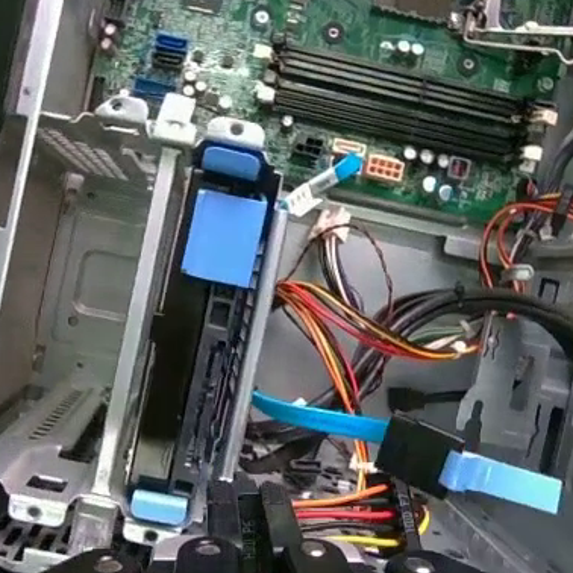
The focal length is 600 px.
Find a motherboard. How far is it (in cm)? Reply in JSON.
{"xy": [309, 21], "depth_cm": 32.2}
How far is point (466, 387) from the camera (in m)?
0.338
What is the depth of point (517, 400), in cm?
28.7
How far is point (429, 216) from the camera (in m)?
0.333
